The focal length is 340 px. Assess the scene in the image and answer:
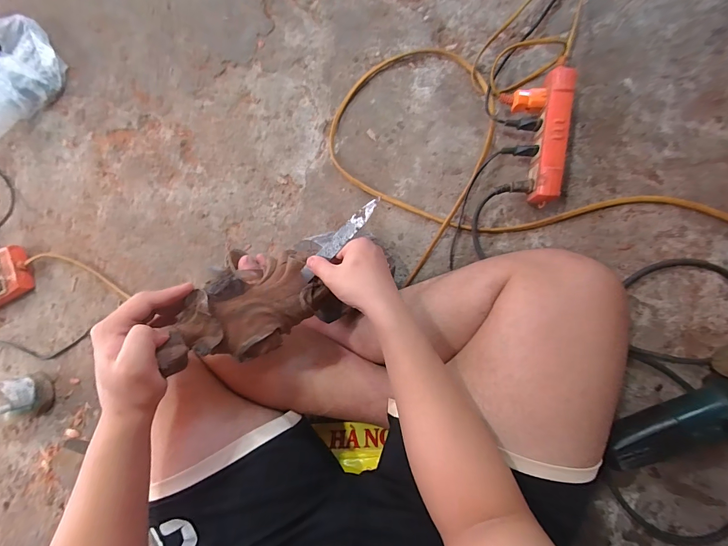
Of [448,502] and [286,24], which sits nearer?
[448,502]

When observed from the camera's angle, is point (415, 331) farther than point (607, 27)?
No

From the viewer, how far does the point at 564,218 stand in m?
0.534

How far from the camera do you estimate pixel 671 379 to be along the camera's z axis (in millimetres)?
500

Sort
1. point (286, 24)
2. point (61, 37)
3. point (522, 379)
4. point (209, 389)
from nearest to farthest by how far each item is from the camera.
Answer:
1. point (522, 379)
2. point (209, 389)
3. point (286, 24)
4. point (61, 37)

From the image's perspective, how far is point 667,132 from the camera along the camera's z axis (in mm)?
494

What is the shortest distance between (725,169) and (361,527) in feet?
2.132

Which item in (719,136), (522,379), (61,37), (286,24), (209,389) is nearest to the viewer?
(522,379)

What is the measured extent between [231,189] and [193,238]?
12.5cm

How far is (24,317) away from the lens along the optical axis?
76.6cm

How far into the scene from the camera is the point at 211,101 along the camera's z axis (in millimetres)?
682

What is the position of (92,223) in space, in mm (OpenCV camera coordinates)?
(-577, -105, 731)

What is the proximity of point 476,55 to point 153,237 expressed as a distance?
696 mm

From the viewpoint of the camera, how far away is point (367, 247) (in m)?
0.393

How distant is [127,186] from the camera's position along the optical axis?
72.1 centimetres

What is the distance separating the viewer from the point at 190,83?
688 millimetres

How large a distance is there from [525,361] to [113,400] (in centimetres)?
39.0

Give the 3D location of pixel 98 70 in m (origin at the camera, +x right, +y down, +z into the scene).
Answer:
(-0.565, -0.431, 0.732)

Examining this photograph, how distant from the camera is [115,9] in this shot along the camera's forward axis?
70.9 cm

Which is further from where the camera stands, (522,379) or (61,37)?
(61,37)

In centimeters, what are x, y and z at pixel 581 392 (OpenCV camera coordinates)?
(21.9, 12.1, 34.7)

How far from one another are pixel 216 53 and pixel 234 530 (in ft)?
2.595

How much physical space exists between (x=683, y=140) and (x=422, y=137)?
36.9 centimetres
